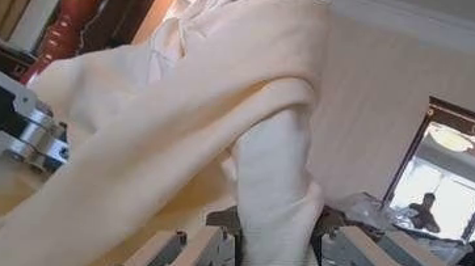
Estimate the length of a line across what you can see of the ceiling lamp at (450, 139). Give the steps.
Physical size ≈ 28.3 cm
Edge pixels: (430, 126), (466, 150)
Apparent size = √((466 - 430)² + (150 - 126)²) = 43 px
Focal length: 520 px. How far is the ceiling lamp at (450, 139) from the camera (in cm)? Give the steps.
Depth = focal length · physical size / apparent size = 520 · 28.3 / 43 = 342.2 cm
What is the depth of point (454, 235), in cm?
331.9
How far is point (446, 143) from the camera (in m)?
3.510
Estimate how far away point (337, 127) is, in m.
4.000
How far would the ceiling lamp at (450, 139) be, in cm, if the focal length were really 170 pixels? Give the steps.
Depth = focal length · physical size / apparent size = 170 · 28.3 / 43 = 111.9 cm
